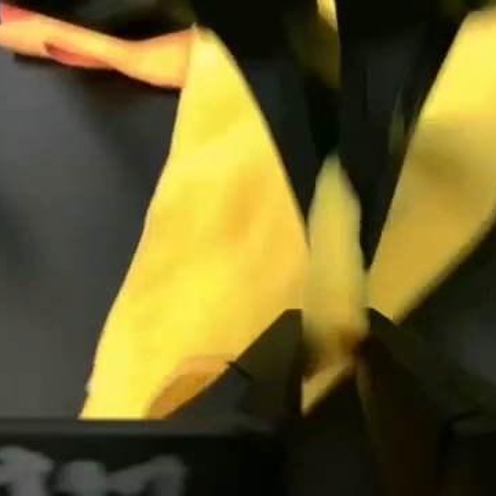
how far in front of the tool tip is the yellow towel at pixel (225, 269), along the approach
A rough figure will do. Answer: 0.09 meters
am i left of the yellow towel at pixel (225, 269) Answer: No
